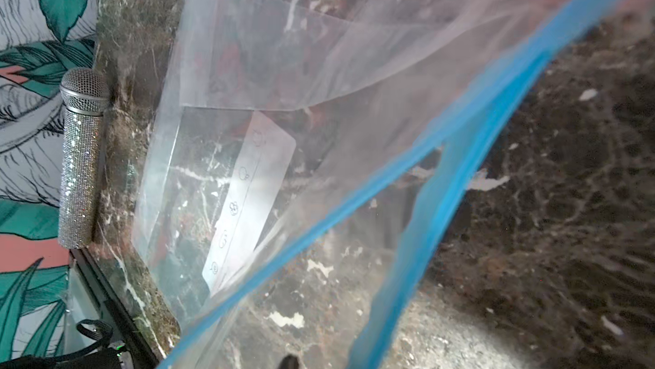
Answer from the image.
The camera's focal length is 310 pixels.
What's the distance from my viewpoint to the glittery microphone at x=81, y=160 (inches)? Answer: 15.6
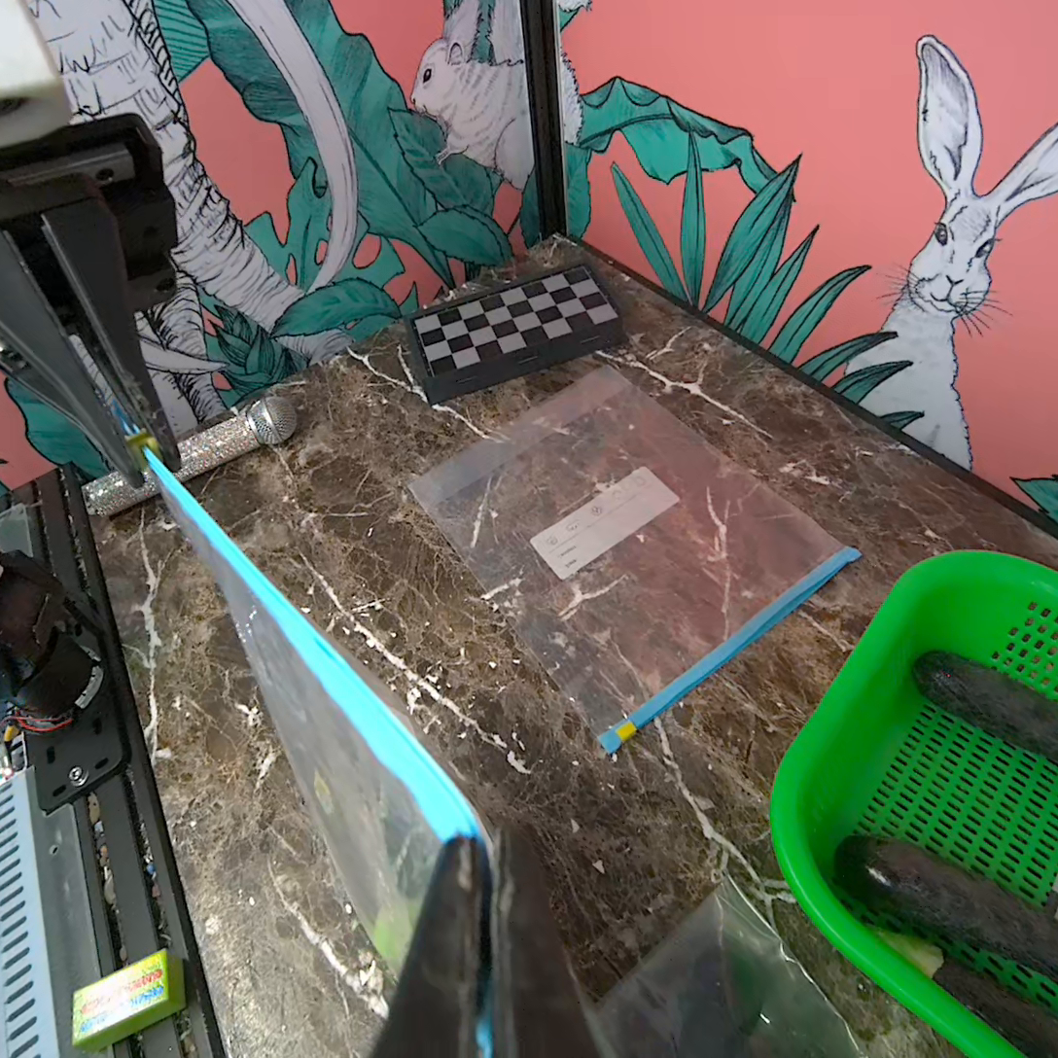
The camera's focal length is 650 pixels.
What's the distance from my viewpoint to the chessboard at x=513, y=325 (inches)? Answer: 30.1
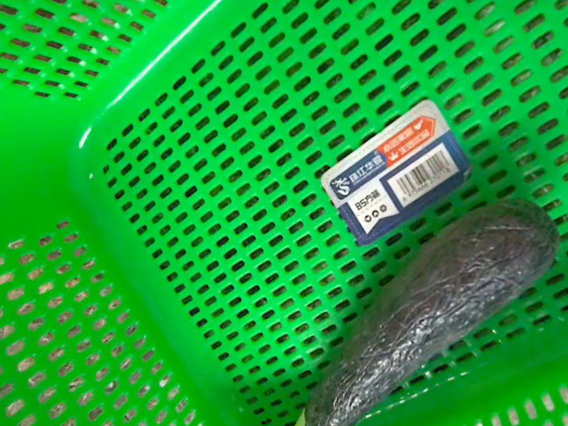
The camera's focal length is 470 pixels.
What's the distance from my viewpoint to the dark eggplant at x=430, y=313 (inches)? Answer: 6.9
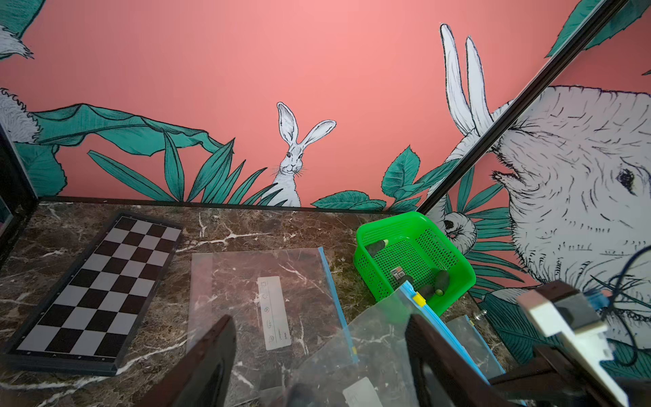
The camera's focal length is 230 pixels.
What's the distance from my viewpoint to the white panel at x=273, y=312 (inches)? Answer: 19.1
